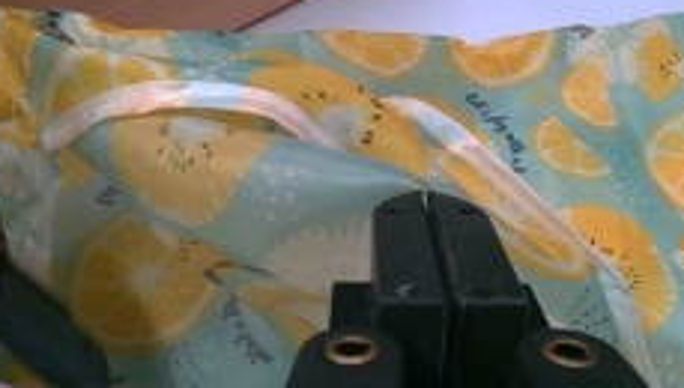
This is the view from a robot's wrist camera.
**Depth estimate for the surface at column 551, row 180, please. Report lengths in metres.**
0.232 metres

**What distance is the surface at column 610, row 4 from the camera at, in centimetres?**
31.4 centimetres

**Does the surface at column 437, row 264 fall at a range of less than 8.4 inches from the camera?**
yep

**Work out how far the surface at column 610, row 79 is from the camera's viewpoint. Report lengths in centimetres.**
26.0 centimetres

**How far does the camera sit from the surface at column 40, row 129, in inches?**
6.5 inches

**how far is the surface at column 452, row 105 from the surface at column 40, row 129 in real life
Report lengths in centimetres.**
15.1 centimetres

